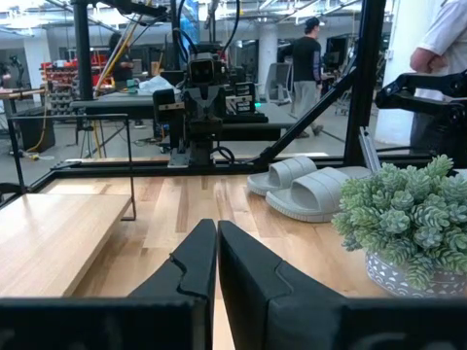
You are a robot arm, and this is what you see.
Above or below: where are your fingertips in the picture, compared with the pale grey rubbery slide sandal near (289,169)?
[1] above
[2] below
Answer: 2
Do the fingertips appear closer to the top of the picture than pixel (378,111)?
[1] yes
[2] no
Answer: 2
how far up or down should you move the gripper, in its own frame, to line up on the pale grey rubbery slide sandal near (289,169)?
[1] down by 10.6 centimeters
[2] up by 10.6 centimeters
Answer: 1
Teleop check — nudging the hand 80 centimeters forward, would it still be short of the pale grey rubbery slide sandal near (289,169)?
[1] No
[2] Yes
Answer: 1
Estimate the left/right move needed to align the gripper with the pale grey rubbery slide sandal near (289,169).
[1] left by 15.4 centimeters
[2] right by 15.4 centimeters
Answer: 2
